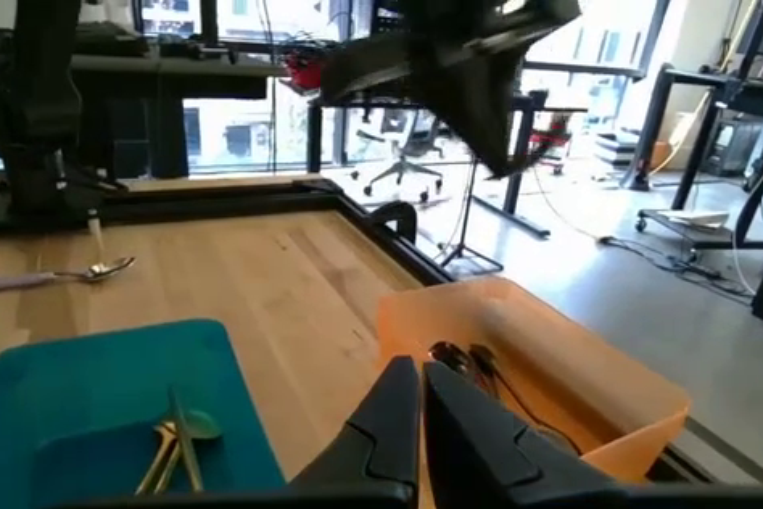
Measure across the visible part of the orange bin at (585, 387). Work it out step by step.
True size: about 20.5 cm
Opposite edges: (394, 294), (674, 435)
Size in pixels = sqrt((674 - 394)^2 + (435 - 294)^2) = 313 px
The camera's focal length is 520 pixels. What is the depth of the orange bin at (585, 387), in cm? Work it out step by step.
Distance from the camera = focal length * true size / size in pixels = 520 * 20.5 / 313 = 34.1 cm
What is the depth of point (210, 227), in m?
0.651
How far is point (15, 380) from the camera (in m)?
0.288
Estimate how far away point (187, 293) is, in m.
0.504
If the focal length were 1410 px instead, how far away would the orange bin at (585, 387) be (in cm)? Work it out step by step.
Distance from the camera = focal length * true size / size in pixels = 1410 * 20.5 / 313 = 92.3 cm
